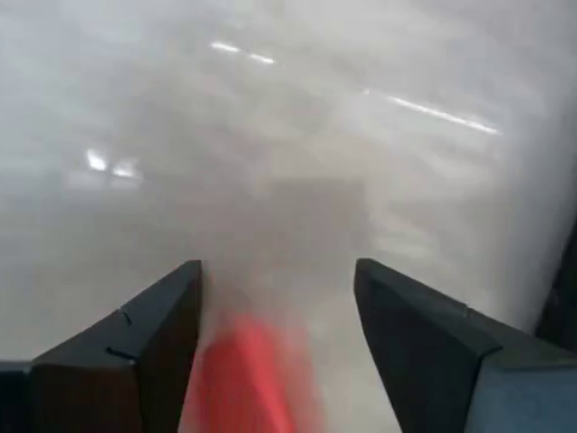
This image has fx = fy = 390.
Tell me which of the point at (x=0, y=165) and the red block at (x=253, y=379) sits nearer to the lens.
point at (x=0, y=165)
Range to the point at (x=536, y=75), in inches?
4.9
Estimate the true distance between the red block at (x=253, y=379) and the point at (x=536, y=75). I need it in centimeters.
12.8
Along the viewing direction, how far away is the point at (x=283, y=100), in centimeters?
10.9
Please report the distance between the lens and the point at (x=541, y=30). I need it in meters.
0.122
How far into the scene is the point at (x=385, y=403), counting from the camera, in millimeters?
141
